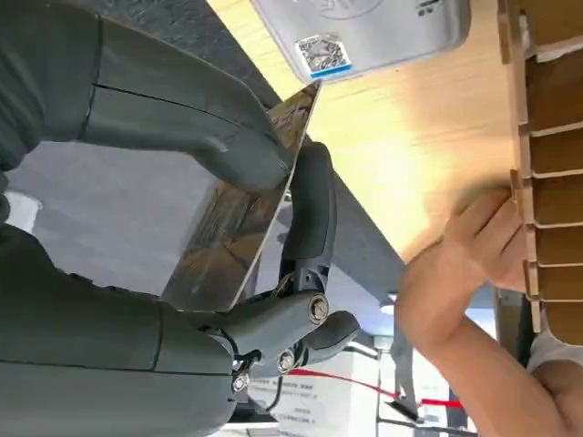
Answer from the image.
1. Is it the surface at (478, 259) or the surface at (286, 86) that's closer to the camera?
the surface at (286, 86)
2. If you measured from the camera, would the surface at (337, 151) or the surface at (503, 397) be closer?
the surface at (337, 151)
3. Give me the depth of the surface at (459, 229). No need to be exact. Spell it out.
fourteen inches
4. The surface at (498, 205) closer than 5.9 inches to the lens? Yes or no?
no
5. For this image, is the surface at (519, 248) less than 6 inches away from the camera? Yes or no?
no
